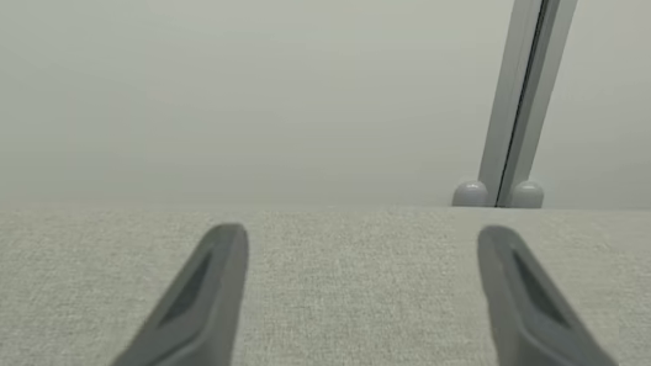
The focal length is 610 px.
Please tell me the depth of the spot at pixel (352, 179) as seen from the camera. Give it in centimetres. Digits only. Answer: 69.6
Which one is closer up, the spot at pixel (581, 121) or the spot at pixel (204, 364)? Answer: spot at pixel (204, 364)
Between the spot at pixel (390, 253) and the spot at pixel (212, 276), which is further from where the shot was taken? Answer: spot at pixel (390, 253)
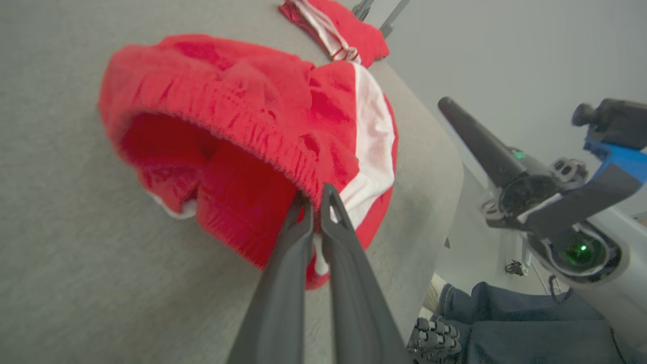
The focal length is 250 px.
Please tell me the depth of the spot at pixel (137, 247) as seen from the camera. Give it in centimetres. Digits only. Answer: 14.4
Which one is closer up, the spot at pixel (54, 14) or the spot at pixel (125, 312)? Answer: spot at pixel (125, 312)
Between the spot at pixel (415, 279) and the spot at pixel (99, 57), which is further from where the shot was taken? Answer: spot at pixel (415, 279)
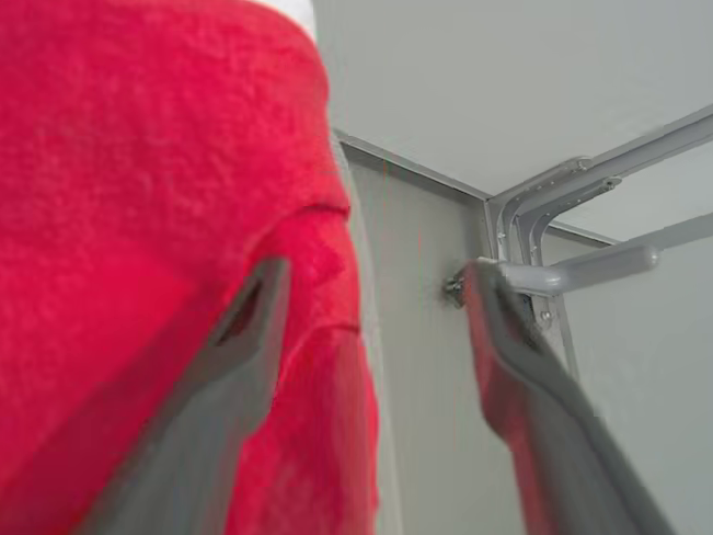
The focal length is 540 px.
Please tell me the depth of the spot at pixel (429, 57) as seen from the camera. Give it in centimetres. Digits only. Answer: 57.8
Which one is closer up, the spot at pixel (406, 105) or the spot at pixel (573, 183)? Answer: spot at pixel (406, 105)
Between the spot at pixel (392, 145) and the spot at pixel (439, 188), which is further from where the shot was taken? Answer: spot at pixel (439, 188)
